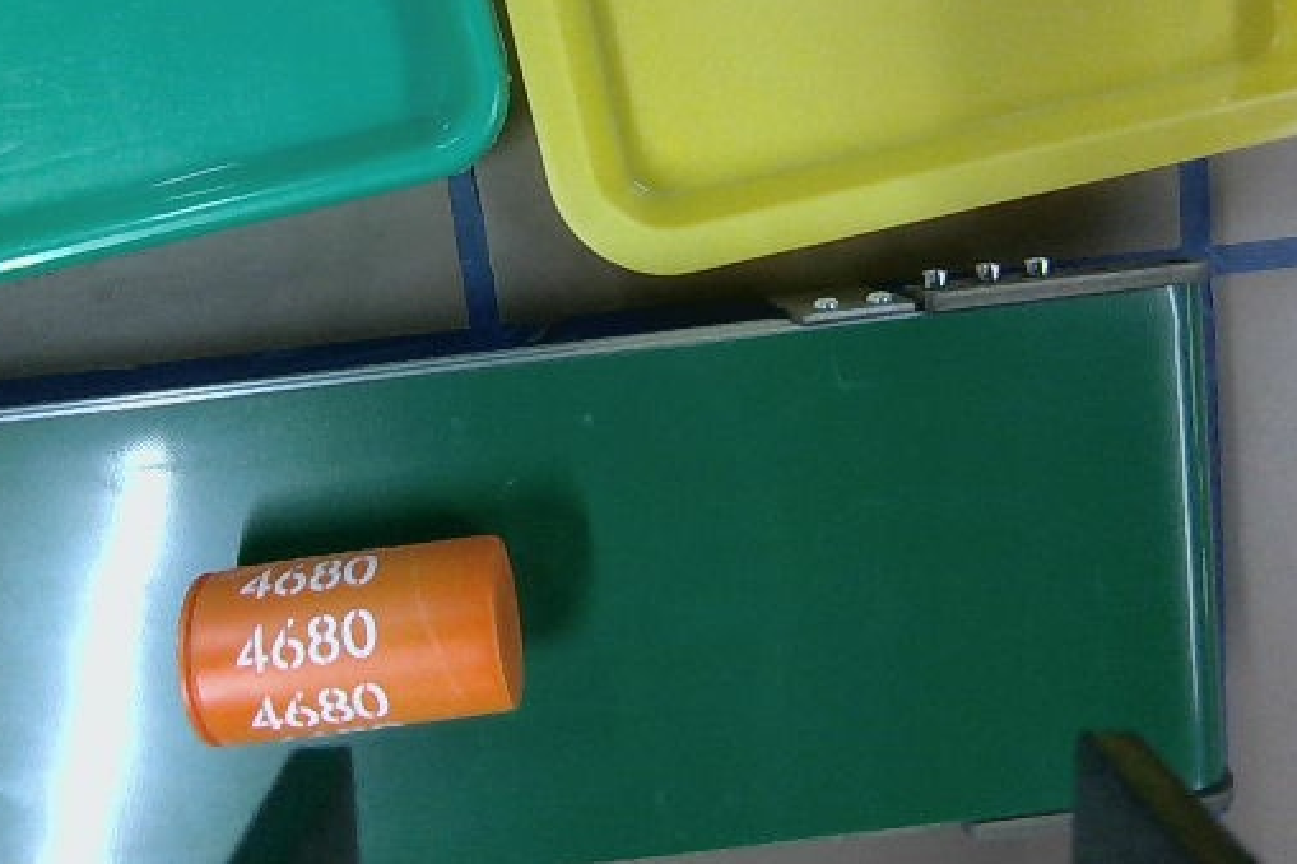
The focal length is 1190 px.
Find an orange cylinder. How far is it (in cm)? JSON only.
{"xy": [345, 643], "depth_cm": 30.2}
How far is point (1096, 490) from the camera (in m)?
0.33
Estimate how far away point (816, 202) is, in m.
0.36
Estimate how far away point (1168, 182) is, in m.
0.39
